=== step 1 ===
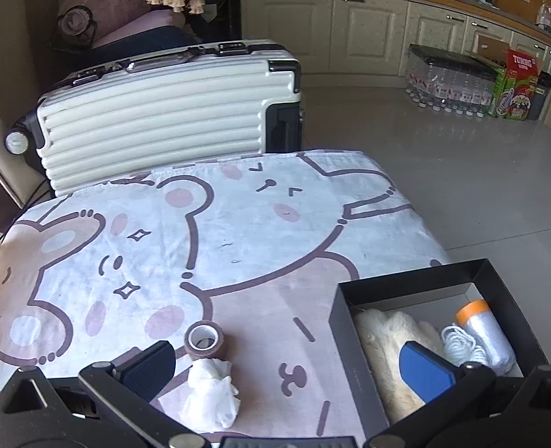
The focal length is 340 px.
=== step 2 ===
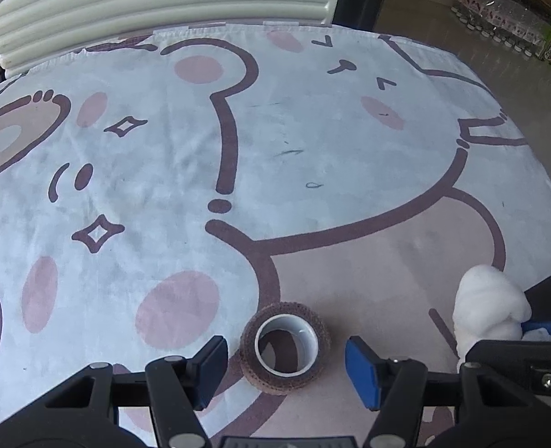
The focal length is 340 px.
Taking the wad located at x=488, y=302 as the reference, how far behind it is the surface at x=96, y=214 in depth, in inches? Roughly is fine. 4
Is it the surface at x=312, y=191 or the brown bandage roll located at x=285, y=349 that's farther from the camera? surface at x=312, y=191
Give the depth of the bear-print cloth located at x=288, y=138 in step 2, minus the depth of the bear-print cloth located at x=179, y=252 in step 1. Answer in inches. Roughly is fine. -8
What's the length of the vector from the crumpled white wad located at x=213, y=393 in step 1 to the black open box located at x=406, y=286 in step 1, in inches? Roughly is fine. 9
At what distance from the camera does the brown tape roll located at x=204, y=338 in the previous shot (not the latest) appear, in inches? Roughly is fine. 13
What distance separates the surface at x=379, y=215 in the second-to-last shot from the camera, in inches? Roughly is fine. 20
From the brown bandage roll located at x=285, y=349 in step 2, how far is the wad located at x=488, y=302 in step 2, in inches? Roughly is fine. 4
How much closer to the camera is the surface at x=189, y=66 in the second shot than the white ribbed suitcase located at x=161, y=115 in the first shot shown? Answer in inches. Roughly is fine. 9
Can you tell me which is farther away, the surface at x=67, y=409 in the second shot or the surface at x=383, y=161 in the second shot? surface at x=383, y=161 in the second shot
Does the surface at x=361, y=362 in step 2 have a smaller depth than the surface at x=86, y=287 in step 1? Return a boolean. true
